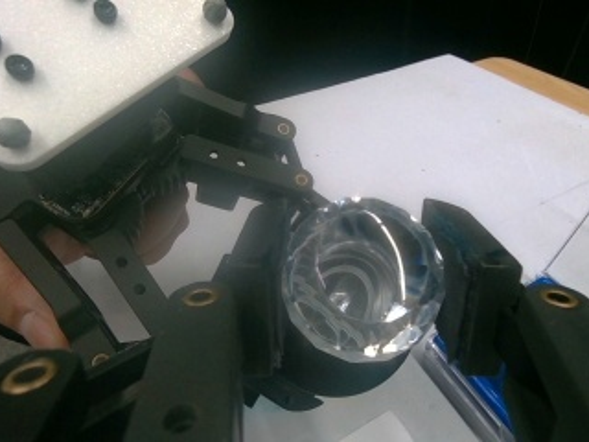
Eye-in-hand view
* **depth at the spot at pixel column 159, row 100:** 140 millimeters
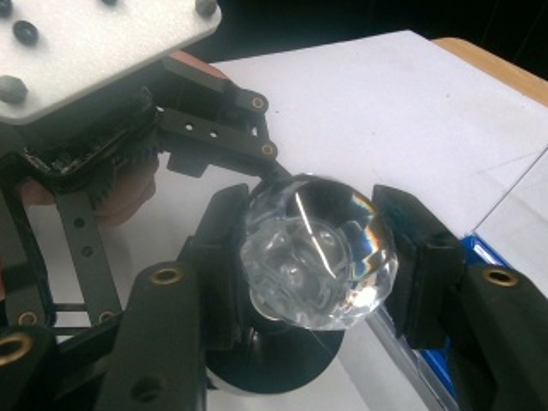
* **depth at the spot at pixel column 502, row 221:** 267 millimeters
